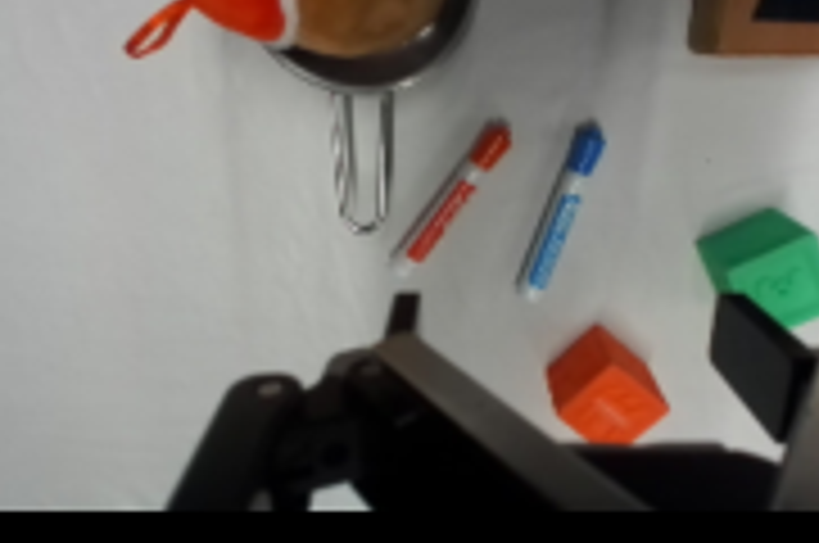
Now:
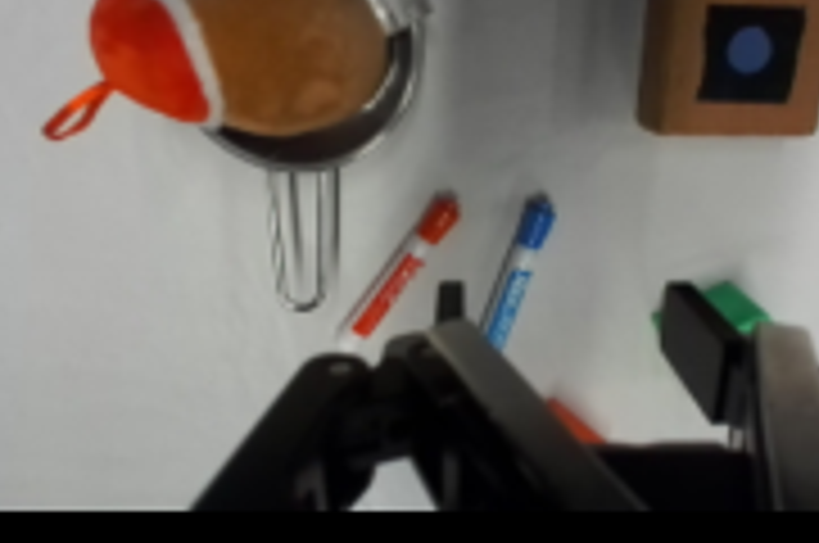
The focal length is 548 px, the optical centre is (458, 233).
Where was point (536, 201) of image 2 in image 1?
[586, 128]
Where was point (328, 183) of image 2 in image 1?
[382, 111]
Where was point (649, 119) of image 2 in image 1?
[701, 43]
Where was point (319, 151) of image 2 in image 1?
[381, 74]
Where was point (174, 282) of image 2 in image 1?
[234, 210]
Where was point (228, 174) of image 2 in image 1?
[287, 103]
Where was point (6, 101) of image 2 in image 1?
[73, 32]
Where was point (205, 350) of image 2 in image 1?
[264, 277]
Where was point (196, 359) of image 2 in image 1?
[256, 285]
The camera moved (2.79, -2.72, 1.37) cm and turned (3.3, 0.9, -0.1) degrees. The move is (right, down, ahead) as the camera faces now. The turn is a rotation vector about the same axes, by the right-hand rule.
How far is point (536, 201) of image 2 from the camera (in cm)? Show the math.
In image 1: (586, 128)
Lens distortion: small
With the camera's turn undone = (586, 128) rotated by (-3.3, -0.9, 0.1) degrees = (576, 161)
Shift in x = 576 − 536 = 40 px
Pixels from centre = 576 − 458 = 118 px
Depth = (focal length × move right − pixels from centre × move ahead) ÷ shift = (548 × 2.79 − 118 × 1.37) ÷ 40 = (1528.92 − 161.66) ÷ 40 = 1367.26 ÷ 40 = 34.2 cm
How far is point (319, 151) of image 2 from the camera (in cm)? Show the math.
In image 1: (381, 74)
Lens distortion: small
With the camera's turn undone = (381, 74) rotated by (-3.3, -0.9, 0.1) degrees = (374, 107)
Shift in x = 374 − 319 = 55 px
Pixels from centre = 374 − 458 = -84 px
Depth = (focal length × move right − pixels from centre × move ahead) ÷ shift = (548 × 2.79 − (-84) × 1.37) ÷ 55 = (1528.92 − (-115.08)) ÷ 55 = 1644 ÷ 55 = 29.9 cm
